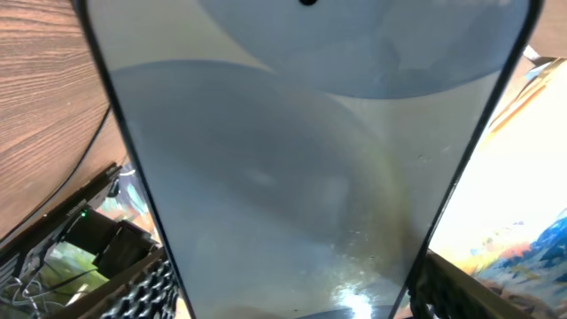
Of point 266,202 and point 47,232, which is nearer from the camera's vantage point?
point 266,202

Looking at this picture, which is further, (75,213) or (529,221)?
(529,221)

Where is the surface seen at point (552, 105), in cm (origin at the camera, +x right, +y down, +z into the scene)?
(89.8, -18.2, 95.5)

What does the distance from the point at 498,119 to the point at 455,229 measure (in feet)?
1.50

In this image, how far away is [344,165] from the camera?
0.07 meters

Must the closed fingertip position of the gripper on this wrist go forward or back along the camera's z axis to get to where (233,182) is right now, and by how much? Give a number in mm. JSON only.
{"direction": "back", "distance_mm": 23}

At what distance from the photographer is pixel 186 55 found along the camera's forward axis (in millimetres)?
57

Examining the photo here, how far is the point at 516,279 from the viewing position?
1237mm

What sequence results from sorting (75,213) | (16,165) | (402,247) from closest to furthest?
(402,247), (16,165), (75,213)

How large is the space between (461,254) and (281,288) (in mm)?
1379

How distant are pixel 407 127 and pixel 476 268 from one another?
148.1 centimetres

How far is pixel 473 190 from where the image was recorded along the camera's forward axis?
42.64 inches

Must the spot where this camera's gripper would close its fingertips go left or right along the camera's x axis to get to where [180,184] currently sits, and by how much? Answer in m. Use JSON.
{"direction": "left", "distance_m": 0.025}

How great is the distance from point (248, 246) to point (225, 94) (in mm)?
46

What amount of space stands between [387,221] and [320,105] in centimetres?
3.9

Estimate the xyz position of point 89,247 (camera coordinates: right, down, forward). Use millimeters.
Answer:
(-313, 141, 459)

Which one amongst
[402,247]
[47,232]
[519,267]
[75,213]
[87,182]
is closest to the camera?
[402,247]

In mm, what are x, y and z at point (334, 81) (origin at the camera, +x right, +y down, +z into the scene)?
(10, -16, 60)

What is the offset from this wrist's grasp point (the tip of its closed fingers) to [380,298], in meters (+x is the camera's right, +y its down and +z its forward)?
(0.033, 0.012, 0.000)

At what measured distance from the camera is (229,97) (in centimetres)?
6.1

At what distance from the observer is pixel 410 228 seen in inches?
3.15

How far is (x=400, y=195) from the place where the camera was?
0.244 ft

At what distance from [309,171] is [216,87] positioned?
0.03m

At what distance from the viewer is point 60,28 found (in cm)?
24.6

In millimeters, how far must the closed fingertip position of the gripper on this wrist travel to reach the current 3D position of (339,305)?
26

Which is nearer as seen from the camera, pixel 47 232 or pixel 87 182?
pixel 47 232

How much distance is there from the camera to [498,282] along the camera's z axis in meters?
1.25
